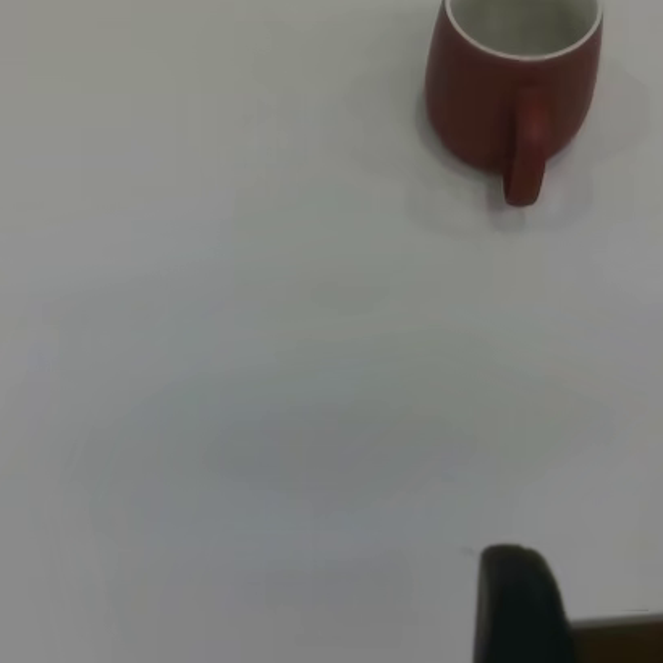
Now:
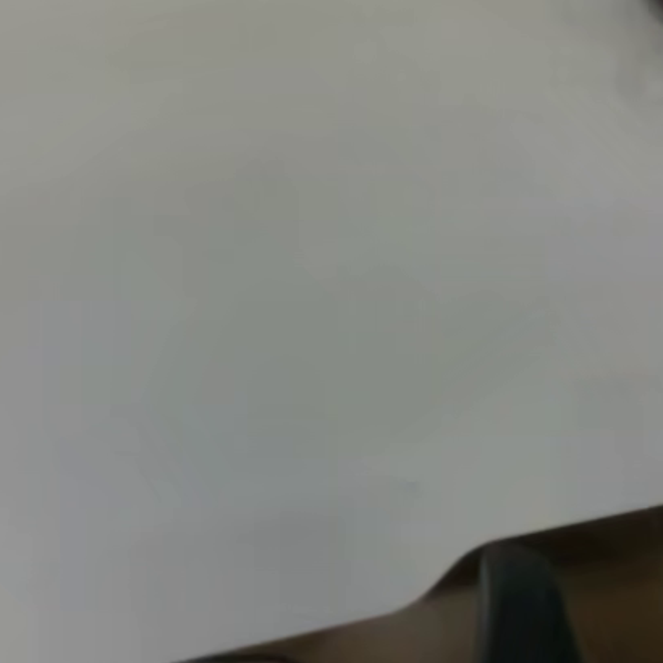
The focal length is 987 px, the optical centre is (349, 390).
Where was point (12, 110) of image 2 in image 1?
[120, 153]
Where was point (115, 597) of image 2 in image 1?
[136, 629]
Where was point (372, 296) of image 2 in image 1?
[448, 357]
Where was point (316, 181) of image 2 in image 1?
[403, 244]
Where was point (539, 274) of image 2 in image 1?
[623, 354]
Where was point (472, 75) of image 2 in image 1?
[569, 166]
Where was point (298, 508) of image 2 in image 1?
[345, 560]
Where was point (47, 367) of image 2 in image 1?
[109, 387]
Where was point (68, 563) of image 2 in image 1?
[93, 586]
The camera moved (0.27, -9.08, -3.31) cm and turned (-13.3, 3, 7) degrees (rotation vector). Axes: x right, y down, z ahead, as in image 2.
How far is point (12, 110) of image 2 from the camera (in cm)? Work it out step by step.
In image 1: (120, 153)
Lens distortion: small
Corrected for the turn = (120, 153) rotated by (13.3, -3, -7) degrees = (-3, -76)
Shift in y = -76 − 110 = -186 px
Pixels from centre = -76 − 390 = -466 px
Depth = (focal length × move down − pixels from centre × move ahead) ÷ shift = (987 × (-9.08) − (-466) × (-3.31)) ÷ (-186) = (-8961.96 − 1542.46) ÷ (-186) = -10504.42 ÷ (-186) = 56.5 cm
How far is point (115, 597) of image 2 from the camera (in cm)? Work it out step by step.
In image 1: (136, 629)
Lens distortion: small
Corrected for the turn = (136, 629) rotated by (13.3, -3, -7) degrees = (105, 424)
Shift in y = 424 − 597 = -173 px
Pixels from centre = 424 − 390 = 34 px
Depth = (focal length × move down − pixels from centre × move ahead) ÷ shift = (987 × (-9.08) − 34 × (-3.31)) ÷ (-173) = (-8961.96 − (-112.54)) ÷ (-173) = -8849.42 ÷ (-173) = 51.2 cm
